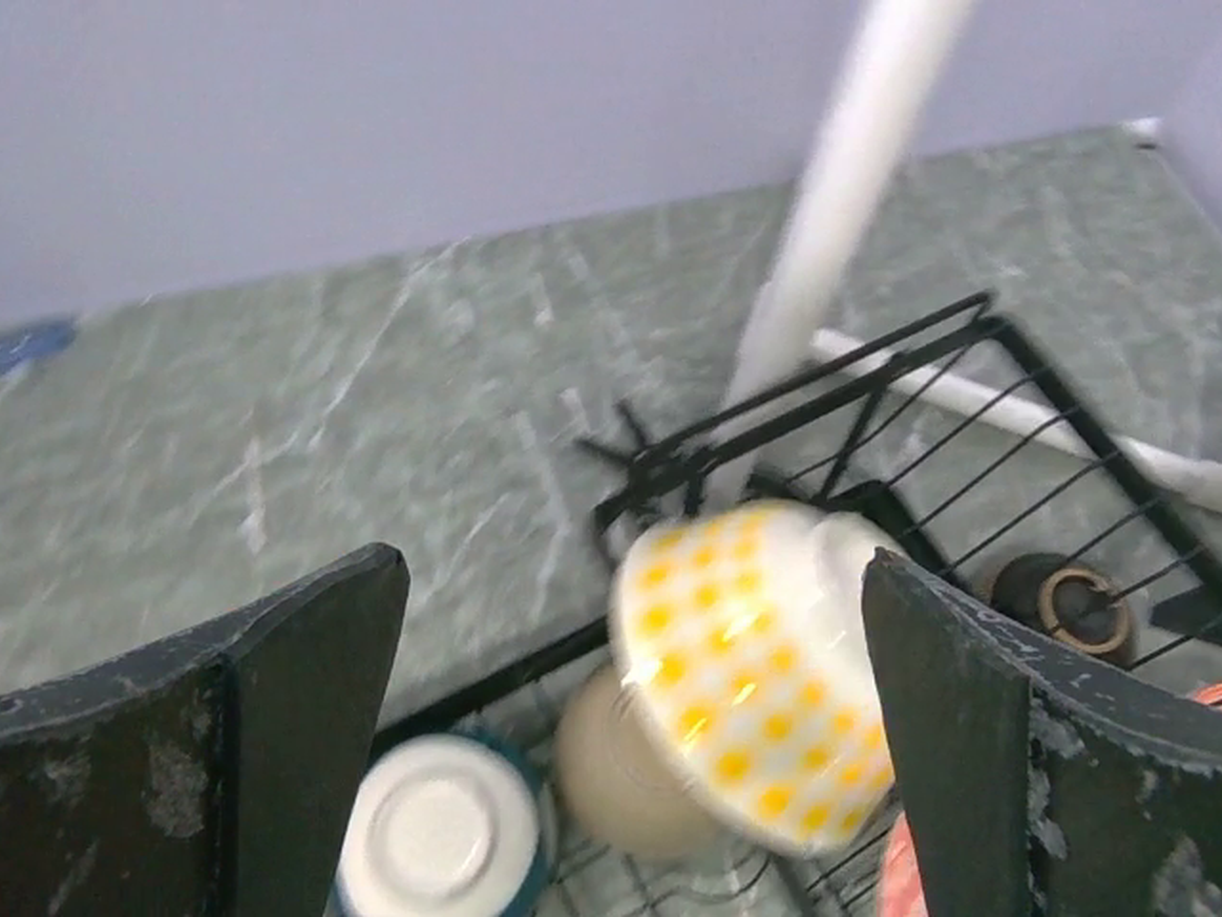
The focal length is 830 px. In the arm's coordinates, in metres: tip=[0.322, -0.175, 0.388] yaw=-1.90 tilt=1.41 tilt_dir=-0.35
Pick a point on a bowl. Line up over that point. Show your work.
Bowl: at (736, 597)
Spot straight below the gripper: (582, 806)
Offset right in the picture ≈ 0.037 m
Offset up in the picture ≈ 0.027 m
Picture right, in the arm's axes = (cos(yaw), sin(yaw)) = (cos(-1.90), sin(-1.90)) = (-0.323, -0.946)
Picture up, in the arm's axes = (-sin(yaw), cos(yaw)) = (0.946, -0.323)
Move = offset right × picture right + offset up × picture up = 0.037 × (-0.323, -0.946) + 0.027 × (0.946, -0.323) = (0.014, -0.044) m
New position = tip + move = (0.322, -0.175) + (0.014, -0.044) = (0.336, -0.219) m
Length of the move = √(0.014² + (-0.044)²) = 0.046 m
Lined up already (within 0.02 m)? 0.046 ≥ 0.02, so no
